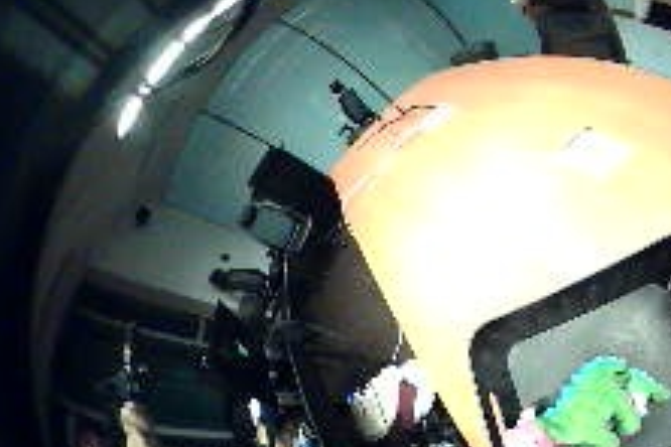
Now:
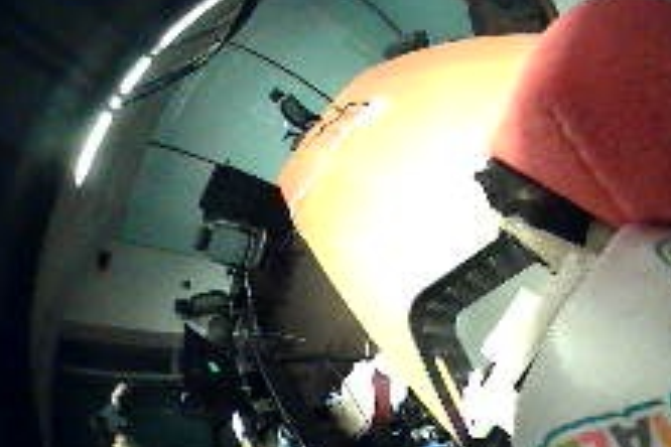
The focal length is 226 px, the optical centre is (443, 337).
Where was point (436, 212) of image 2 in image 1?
[501, 234]
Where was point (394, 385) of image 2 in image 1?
[420, 395]
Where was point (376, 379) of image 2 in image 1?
[402, 386]
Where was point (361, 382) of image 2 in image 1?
[387, 387]
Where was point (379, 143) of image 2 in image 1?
[443, 151]
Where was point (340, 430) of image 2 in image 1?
[357, 430]
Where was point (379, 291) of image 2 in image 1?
[431, 305]
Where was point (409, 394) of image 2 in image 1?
[433, 408]
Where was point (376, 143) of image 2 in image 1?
[439, 150]
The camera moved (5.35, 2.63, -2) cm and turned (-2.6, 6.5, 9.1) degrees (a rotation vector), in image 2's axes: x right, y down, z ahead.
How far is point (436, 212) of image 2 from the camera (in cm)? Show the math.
In image 1: (501, 234)
Lens distortion: too large to triangulate
Depth ≈ 51.1 cm
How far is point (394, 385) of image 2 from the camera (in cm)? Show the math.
In image 1: (420, 395)
Lens distortion: small
Corrected for the turn = (420, 395) rotated by (2.6, -6.5, -9.1) degrees = (403, 390)
Shift in x = 403 - 394 = 9 px, too small to triangulate
Depth ≈ 111.3 cm
